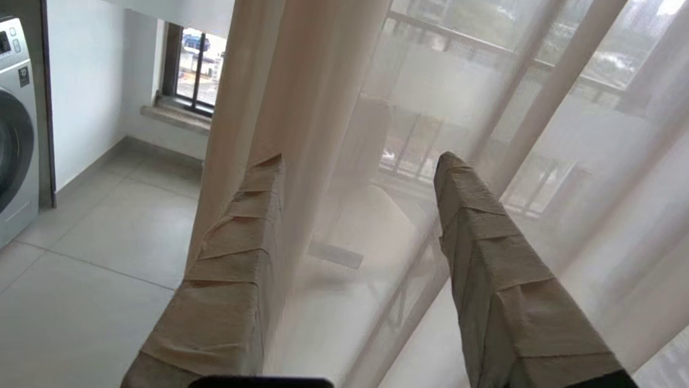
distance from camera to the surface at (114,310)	59.0 inches
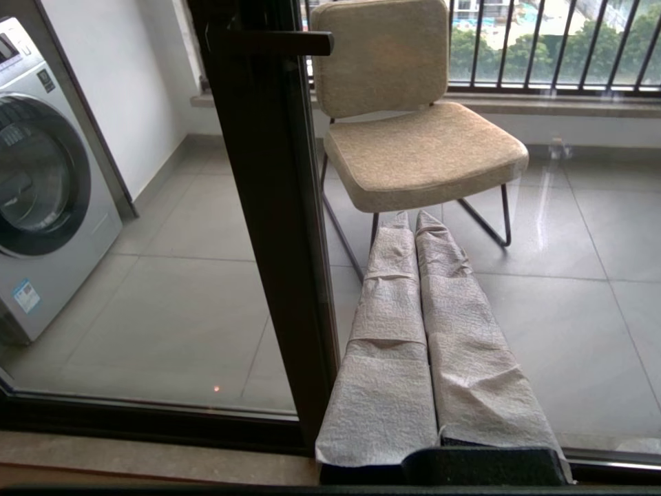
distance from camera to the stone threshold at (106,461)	46.9 inches
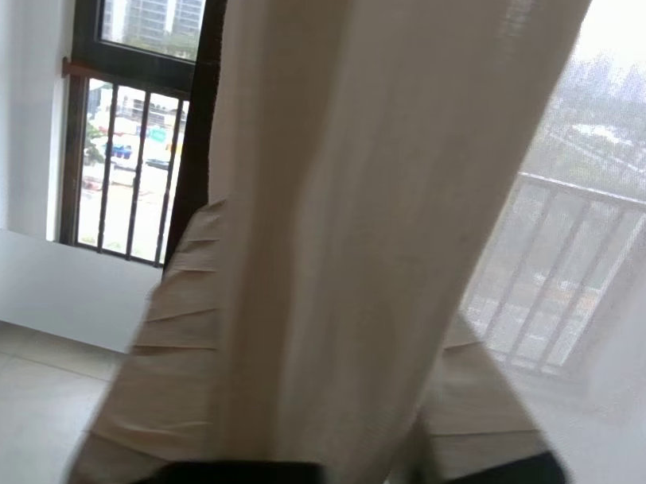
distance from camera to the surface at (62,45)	66.4 inches
